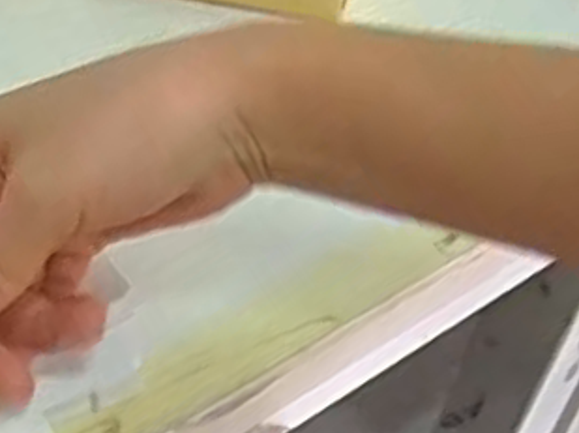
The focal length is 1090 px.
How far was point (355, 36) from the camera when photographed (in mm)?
270

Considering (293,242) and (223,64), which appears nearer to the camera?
(223,64)

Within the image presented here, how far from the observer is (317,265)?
0.361 metres

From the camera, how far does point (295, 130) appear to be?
0.916ft

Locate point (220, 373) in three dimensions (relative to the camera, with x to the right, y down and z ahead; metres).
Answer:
(-0.021, 0.048, 0.335)

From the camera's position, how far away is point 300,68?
271mm

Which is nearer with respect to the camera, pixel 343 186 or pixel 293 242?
pixel 343 186

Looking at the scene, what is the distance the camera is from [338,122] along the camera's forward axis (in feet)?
0.908

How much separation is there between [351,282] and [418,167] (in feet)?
0.284

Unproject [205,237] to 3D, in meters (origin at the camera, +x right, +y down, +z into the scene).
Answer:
(-0.028, 0.007, 0.364)

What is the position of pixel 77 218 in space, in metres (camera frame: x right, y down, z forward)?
(-0.052, 0.000, 0.265)

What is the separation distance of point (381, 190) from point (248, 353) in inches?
3.25

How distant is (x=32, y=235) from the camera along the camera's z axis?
0.263 metres

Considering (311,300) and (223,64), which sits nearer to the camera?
(223,64)

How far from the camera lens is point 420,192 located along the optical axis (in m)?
0.285

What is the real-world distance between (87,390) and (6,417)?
2.9 centimetres

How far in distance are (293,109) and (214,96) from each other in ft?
0.067

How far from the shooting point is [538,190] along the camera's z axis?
0.893 feet

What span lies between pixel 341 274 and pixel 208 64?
0.367 feet

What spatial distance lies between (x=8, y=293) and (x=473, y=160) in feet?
0.394

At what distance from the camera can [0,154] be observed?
27.6 centimetres
